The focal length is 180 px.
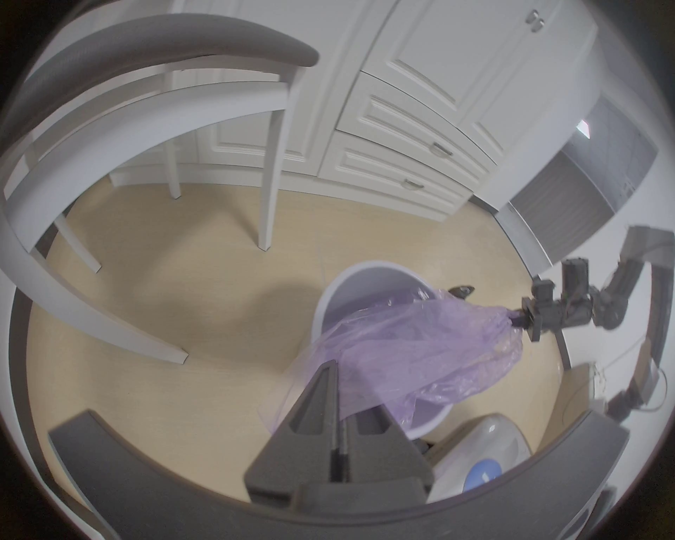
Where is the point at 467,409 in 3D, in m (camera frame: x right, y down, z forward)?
(0.421, 0.448, 0.419)

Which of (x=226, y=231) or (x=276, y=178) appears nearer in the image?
(x=276, y=178)

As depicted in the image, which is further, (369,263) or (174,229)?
(174,229)

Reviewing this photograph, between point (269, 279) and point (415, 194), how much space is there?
27.76 inches

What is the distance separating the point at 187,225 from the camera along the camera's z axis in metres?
0.422

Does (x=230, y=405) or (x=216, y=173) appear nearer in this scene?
(x=230, y=405)

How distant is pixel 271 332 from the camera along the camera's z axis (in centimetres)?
37.6

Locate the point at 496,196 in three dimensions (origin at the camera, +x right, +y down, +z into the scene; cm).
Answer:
(183.4, -86.2, 159.1)

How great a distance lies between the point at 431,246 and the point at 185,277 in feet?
3.034

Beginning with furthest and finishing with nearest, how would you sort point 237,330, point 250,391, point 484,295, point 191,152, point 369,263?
point 484,295 → point 191,152 → point 237,330 → point 250,391 → point 369,263

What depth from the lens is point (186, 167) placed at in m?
0.437

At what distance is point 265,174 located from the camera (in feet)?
0.969

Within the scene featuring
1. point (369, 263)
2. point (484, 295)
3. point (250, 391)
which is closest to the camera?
point (369, 263)

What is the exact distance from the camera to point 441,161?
59.2 centimetres

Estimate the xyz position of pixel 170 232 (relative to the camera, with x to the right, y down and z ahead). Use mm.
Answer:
(-463, -106, 391)

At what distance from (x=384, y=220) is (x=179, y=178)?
0.810 meters

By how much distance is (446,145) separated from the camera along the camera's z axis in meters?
0.529

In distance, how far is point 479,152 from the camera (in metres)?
0.552

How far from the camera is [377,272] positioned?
0.262 m

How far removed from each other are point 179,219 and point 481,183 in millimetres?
1255

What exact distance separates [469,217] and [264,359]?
5.651 ft

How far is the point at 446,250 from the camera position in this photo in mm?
834

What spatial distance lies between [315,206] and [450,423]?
84.5cm
